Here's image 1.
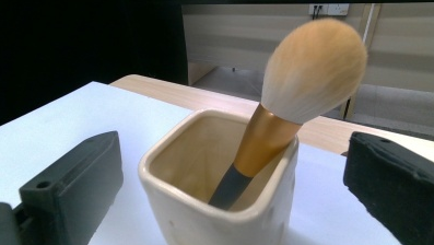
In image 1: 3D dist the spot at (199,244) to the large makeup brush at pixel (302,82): 10.3 cm.
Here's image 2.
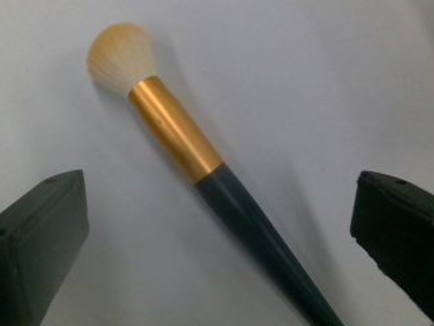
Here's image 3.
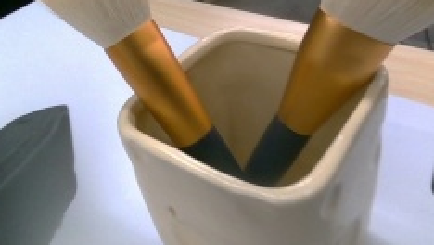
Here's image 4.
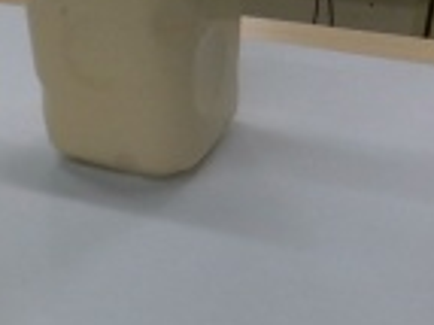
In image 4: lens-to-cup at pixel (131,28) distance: 26.9 cm.
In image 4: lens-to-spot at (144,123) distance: 28.9 cm.
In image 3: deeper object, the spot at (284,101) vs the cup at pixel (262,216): The spot at (284,101).
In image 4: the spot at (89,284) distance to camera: 24.6 cm.
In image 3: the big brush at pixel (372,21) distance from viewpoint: 12.2 cm.
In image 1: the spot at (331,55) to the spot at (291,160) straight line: 5.8 cm.
